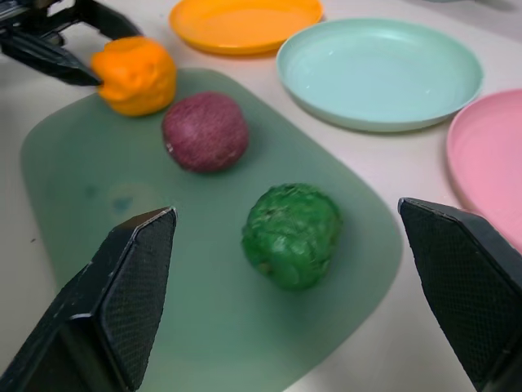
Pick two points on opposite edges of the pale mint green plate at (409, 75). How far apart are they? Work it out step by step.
Real size ≈ 18.5 cm
Edge pixels: (280, 75), (482, 75)
Size in the image = 482 - 280 = 202 px
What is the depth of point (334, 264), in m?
0.196
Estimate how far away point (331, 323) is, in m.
0.174
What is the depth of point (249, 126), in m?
0.286
